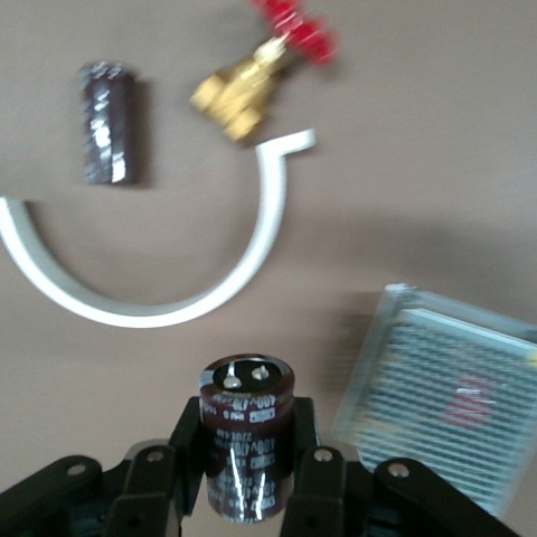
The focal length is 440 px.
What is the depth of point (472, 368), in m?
0.248
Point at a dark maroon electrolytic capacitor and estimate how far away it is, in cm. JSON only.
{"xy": [246, 388], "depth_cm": 13.7}
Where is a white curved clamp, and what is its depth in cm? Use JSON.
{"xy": [33, 257], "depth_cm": 24.8}
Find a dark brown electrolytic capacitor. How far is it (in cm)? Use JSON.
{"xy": [107, 83], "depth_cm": 22.9}
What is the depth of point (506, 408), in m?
0.253
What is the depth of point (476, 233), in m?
0.269
